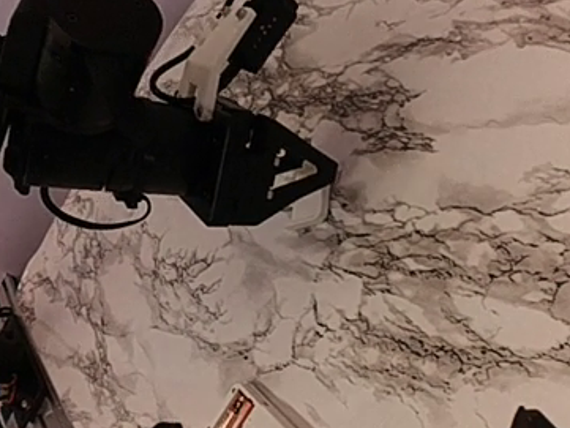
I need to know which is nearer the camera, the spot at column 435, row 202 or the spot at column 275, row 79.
spot at column 435, row 202
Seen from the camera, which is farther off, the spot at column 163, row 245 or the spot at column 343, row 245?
spot at column 163, row 245
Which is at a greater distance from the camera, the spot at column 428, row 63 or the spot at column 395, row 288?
spot at column 428, row 63
